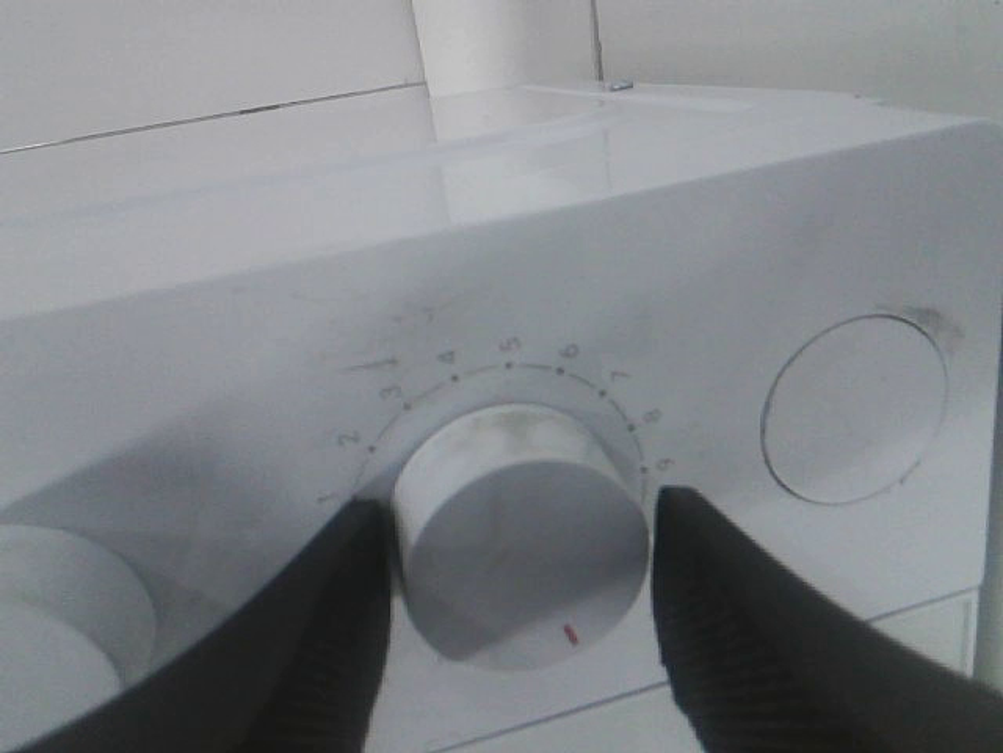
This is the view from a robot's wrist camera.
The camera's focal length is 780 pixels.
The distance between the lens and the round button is 13 centimeters.
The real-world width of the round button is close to 4 centimeters.
